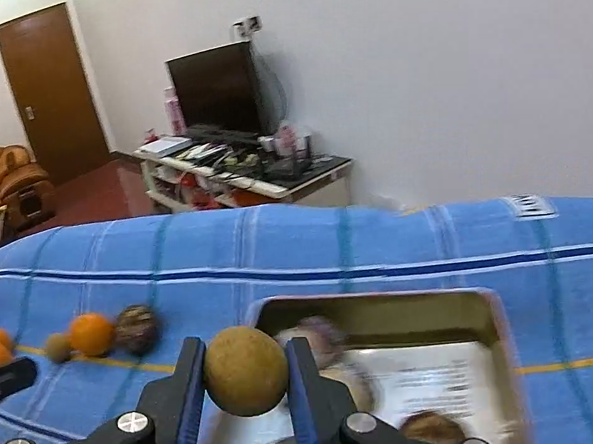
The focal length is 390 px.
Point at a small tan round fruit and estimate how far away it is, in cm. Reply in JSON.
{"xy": [246, 373], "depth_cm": 10.4}
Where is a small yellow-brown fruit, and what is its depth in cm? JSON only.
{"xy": [57, 345], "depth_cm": 30.0}
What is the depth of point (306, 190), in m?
1.466
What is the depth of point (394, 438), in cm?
7.3
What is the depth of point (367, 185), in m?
1.525
